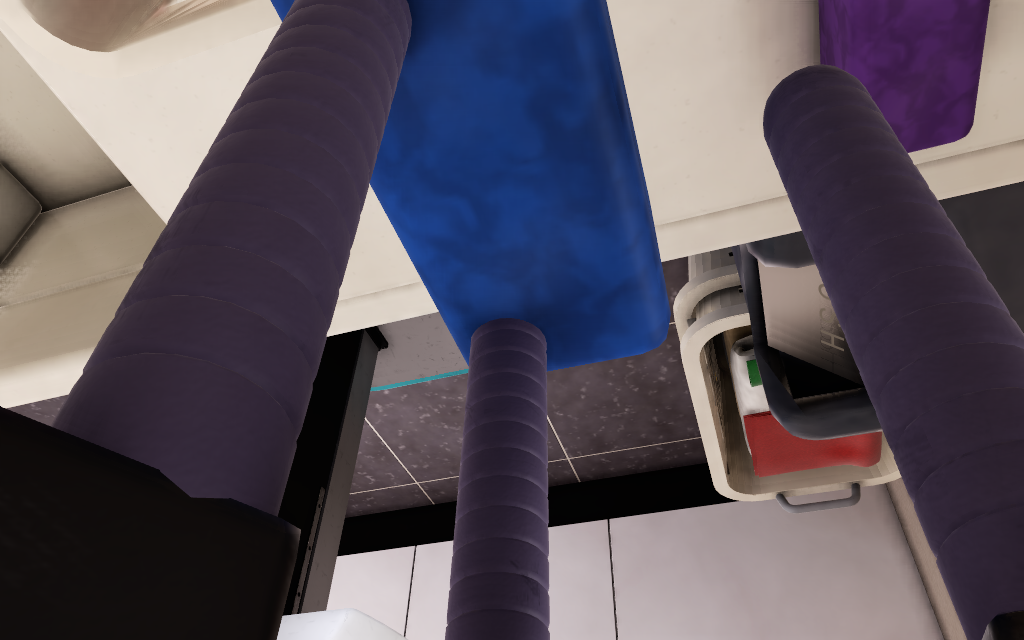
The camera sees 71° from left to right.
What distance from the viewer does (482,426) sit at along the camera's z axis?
137 mm

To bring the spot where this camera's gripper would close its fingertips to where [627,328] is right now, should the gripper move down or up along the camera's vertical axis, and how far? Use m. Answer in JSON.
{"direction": "down", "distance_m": 0.033}

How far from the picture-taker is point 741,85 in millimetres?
357

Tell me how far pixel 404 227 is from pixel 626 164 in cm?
4.4

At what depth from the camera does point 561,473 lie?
203.8 centimetres

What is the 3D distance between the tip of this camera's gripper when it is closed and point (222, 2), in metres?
0.137

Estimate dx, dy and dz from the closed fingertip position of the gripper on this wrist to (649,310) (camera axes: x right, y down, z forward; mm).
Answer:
(20, 29, 17)

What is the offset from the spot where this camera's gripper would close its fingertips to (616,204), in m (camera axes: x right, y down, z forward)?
(0.010, 0.010, -0.003)

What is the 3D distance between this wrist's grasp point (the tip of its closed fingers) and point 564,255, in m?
0.020

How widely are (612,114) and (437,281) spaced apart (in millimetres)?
50

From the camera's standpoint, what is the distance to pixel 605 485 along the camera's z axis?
2033 mm

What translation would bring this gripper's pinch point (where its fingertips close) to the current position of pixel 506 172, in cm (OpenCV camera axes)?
(-1.0, 0.5, -0.8)

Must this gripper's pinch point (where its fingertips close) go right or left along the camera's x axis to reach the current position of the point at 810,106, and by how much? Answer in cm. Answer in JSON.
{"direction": "right", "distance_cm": 3.7}

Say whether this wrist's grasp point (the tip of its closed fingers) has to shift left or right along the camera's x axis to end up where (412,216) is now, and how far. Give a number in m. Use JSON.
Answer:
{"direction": "left", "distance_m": 0.028}

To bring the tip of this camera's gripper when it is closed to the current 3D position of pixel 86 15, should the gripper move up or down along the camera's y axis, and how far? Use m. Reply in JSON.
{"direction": "up", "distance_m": 0.064}

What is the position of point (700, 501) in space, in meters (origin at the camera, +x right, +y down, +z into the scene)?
(0.499, 0.481, 1.909)

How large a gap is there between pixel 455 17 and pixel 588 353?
8.0cm

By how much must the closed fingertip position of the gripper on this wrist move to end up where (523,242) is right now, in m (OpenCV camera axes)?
(-0.007, 0.016, 0.003)

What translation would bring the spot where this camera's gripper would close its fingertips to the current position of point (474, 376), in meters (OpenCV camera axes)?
(-0.017, 0.043, 0.011)

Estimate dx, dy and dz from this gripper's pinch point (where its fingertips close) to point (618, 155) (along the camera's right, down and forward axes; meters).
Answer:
(0.010, 0.002, -0.009)
